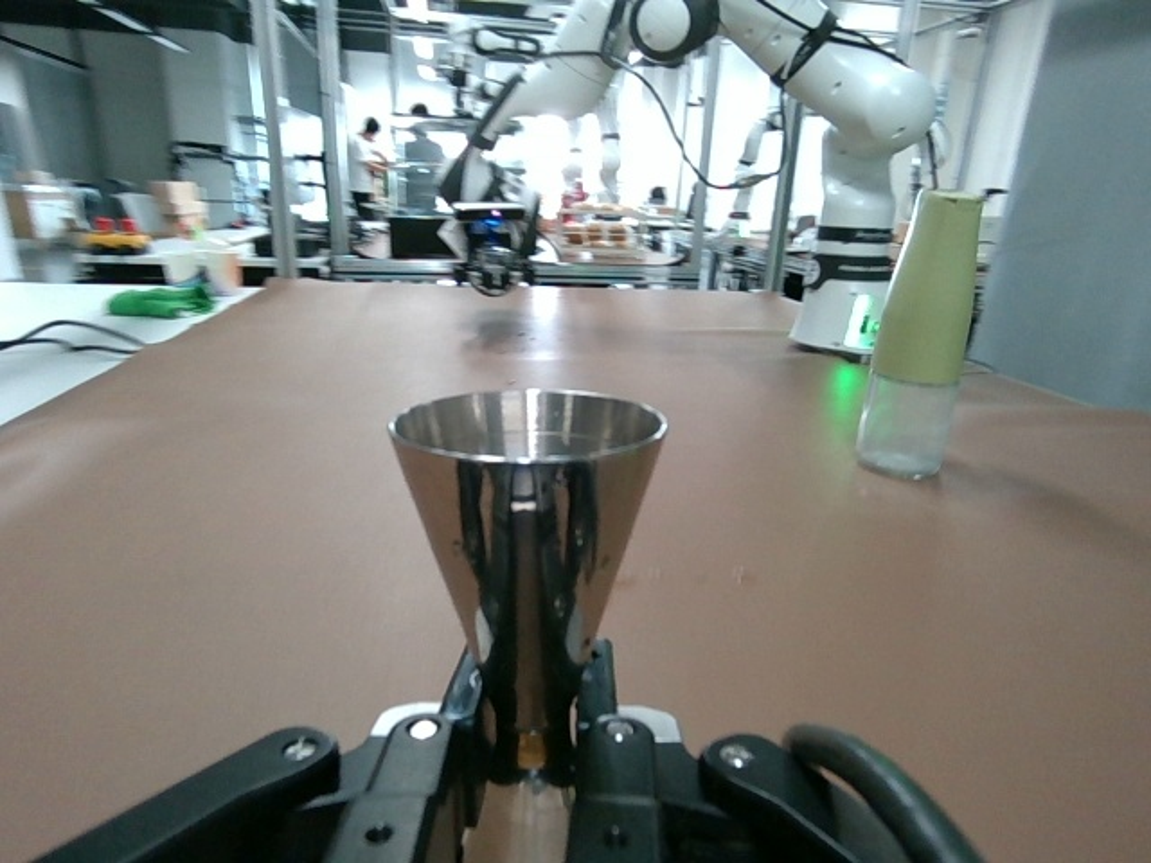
With x growing to the right, is centre_x minus the bottle @ (918, 331)'s x less than zero?
Options: no | yes
=> yes
Which way, right or left in the camera's view, would the bottle @ (918, 331) move if kicked on the side turned away from the jigger?
Options: left | right
=> left
Which of the jigger or the bottle @ (918, 331) survives longer if the picture is cropped upward from its bottom?
Options: the jigger | the bottle
=> the bottle
Would the camera flash's light be weaker by the time it reached the jigger than at the bottle @ (918, 331)?
Options: no | yes
=> no
If the camera moved only as far as the jigger is away, would it still fall short of the bottle @ (918, 331)?
Options: no | yes
=> yes
